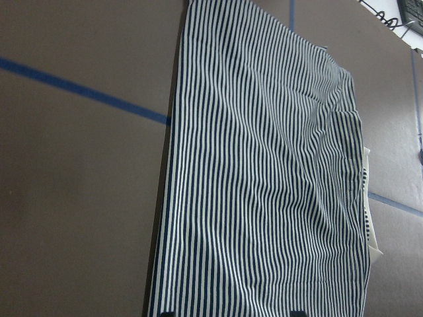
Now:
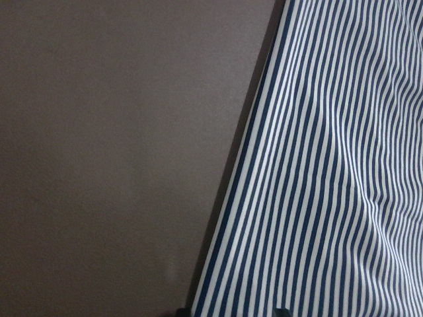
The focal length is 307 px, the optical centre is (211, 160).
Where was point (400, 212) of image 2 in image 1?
[272, 284]
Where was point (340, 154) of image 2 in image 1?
[221, 264]
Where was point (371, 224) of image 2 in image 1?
[249, 305]
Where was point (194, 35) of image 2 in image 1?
[105, 225]
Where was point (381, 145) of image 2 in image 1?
[253, 241]
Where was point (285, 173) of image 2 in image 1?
[184, 293]
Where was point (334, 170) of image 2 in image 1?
[218, 278]
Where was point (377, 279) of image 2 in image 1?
out of view
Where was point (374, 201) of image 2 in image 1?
[251, 286]
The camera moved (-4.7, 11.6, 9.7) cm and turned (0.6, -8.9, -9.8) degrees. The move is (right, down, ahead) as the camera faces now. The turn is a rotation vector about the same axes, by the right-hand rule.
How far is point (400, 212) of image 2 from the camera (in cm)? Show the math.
In image 1: (272, 284)
Lens distortion: small
Without the rotation = (272, 284) rotated by (-0.6, 8.9, 9.8) degrees = (300, 306)
Shift in x = 300 - 400 = -100 px
Pixels from centre = 300 - 211 = 89 px
Depth = (focal length × move right - pixels from centre × move ahead) / shift = (307 × (-4.7) - 89 × 9.7) / (-100) = (-1442.9 - 863.3) / (-100) = -2306.2 / (-100) = 23.1 cm
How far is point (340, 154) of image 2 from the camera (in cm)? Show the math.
In image 1: (221, 264)
Lens distortion: small
Without the rotation = (221, 264) rotated by (-0.6, 8.9, 9.8) degrees = (251, 273)
Shift in y = 273 - 154 = 119 px
Pixels from centre = 273 - 160 = 113 px
Depth = (focal length × move down - pixels from centre × move ahead) / shift = (307 × 11.6 - 113 × 9.7) / 119 = (3561.2 - 1096.1) / 119 = 2465.1 / 119 = 20.7 cm
